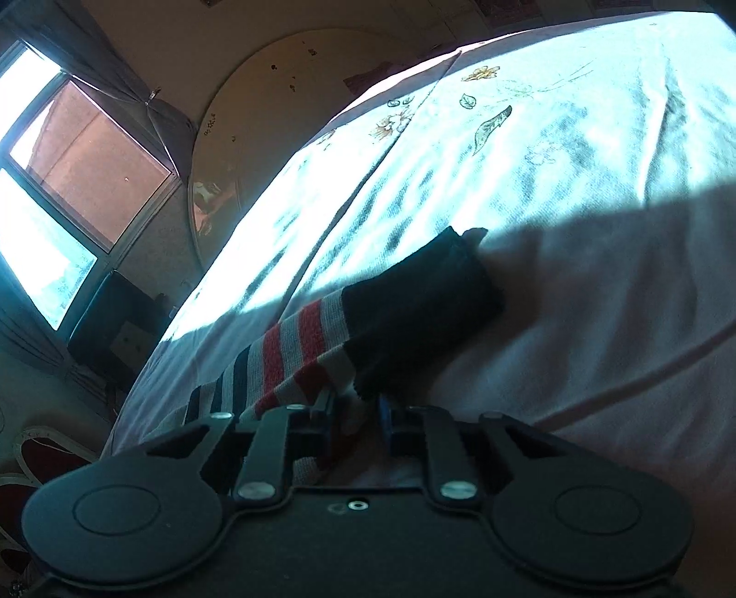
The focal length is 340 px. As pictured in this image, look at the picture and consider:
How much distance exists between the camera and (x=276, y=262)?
338 mm

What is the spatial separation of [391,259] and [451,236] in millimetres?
47

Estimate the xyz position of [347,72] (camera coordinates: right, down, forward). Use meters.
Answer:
(-0.093, -1.462, 1.704)

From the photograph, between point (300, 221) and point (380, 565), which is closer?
point (380, 565)

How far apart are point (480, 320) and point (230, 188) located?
163.9cm

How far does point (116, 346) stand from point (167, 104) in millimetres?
1137

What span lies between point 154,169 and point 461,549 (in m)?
1.791

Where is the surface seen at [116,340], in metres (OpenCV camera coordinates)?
(-1.090, 0.109, 1.236)

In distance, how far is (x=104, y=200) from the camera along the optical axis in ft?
3.991

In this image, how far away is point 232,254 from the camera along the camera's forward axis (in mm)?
460

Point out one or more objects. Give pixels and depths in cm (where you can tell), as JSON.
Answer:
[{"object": "dark cuff", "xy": [419, 313], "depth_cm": 16.6}, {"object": "sheet", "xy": [552, 138]}]

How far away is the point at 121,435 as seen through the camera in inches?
14.00

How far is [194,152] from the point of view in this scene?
4.441ft

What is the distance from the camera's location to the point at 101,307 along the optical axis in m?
1.197

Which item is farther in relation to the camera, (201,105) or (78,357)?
(201,105)

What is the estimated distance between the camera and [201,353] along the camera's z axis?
1.076 feet

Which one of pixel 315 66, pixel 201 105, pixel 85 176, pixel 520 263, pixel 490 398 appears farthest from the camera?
pixel 315 66

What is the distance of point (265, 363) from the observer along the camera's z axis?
0.762ft
